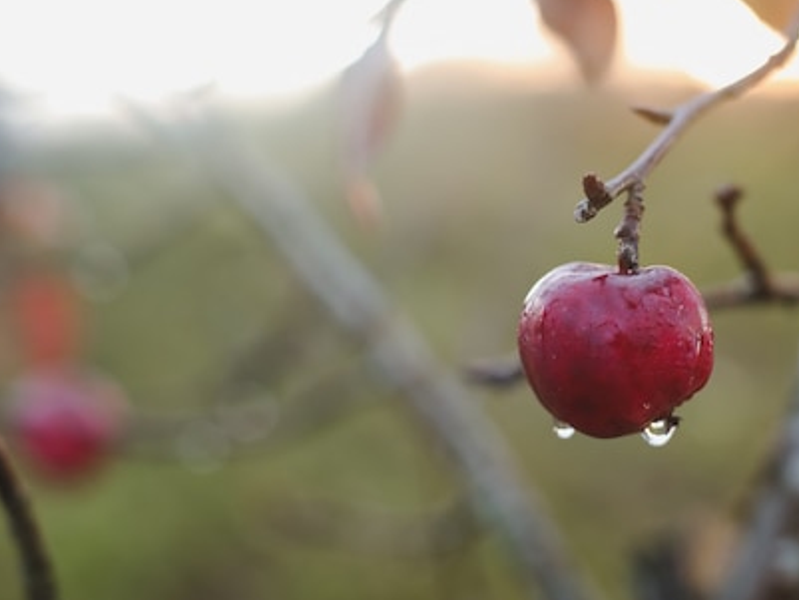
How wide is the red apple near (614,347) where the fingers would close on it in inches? 1.2 inches
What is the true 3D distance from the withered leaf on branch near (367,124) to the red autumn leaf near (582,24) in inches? 2.1 inches
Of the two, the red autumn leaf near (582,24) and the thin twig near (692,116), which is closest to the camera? the thin twig
